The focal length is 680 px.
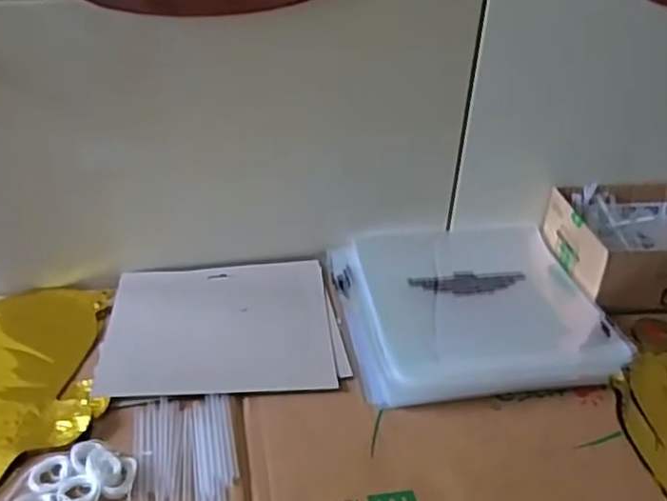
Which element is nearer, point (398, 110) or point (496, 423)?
point (496, 423)

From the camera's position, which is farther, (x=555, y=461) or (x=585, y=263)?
(x=585, y=263)

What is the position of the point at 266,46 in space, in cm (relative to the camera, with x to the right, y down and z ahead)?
(-7.0, -21.5, 71.5)

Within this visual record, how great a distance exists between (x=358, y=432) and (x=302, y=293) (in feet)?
0.568

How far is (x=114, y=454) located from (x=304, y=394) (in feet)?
0.490

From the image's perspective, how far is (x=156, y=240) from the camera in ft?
2.326

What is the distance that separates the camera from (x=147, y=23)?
663 mm

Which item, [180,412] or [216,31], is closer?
[180,412]

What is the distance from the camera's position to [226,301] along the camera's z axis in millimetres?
635

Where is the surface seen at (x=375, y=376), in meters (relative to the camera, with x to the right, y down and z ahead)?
(0.034, 0.103, 0.555)

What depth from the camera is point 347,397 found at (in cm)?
54.4

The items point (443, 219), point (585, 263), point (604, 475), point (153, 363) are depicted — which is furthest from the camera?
point (443, 219)

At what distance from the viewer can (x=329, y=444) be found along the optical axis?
508 millimetres

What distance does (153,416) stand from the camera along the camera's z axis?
0.522 m

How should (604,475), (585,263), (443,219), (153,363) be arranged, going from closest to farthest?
(604,475) → (153,363) → (585,263) → (443,219)

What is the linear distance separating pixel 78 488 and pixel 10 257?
0.851 feet

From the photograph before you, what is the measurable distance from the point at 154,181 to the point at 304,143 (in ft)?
0.543

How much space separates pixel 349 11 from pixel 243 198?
0.229 meters

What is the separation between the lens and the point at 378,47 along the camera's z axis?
28.69 inches

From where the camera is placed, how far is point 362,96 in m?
0.741

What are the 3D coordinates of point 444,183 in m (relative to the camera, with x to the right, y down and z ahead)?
(0.121, -0.073, 0.738)

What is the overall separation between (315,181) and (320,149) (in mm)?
36

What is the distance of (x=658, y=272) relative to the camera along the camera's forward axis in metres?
0.620
